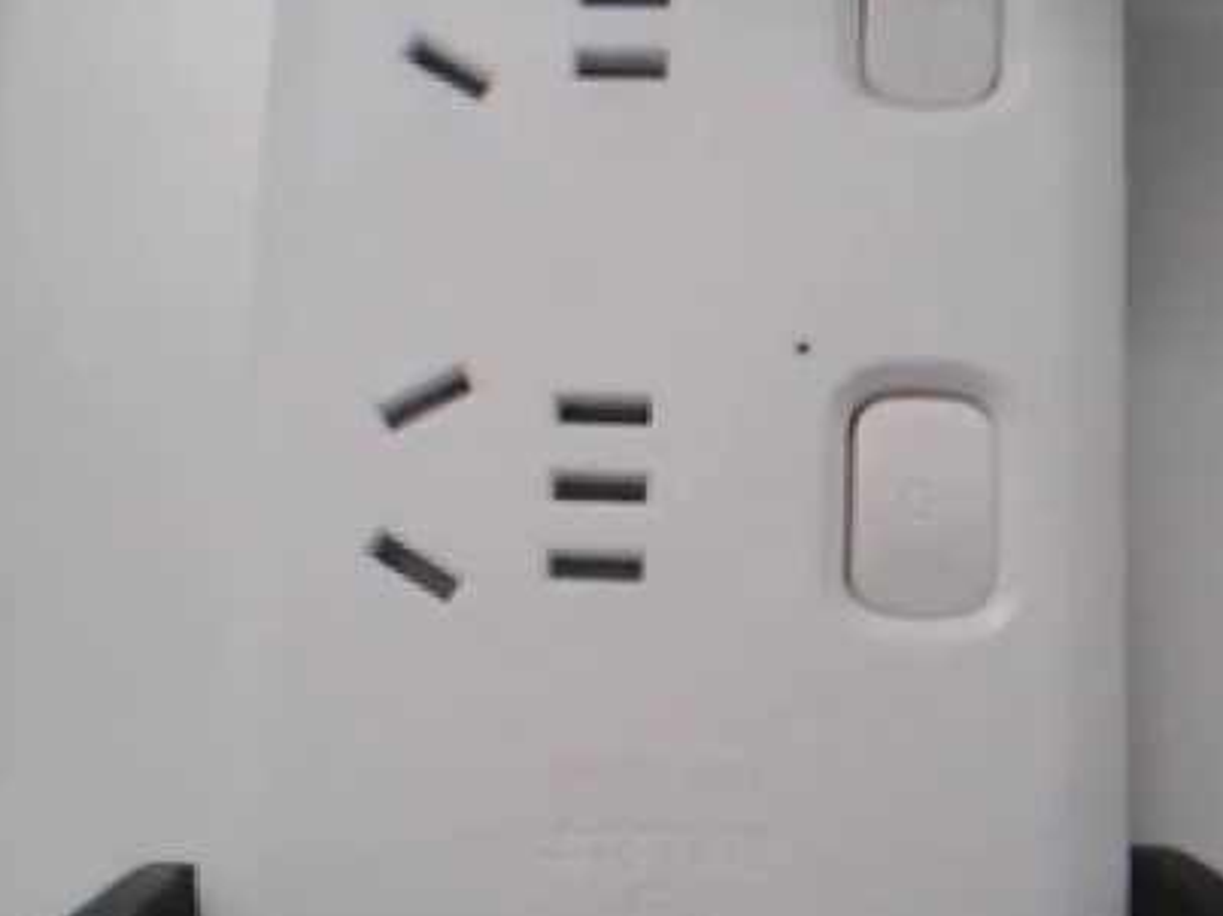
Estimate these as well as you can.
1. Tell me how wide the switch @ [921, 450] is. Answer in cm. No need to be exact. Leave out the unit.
1
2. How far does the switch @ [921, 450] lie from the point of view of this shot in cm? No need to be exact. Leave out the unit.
11
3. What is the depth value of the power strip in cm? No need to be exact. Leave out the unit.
11
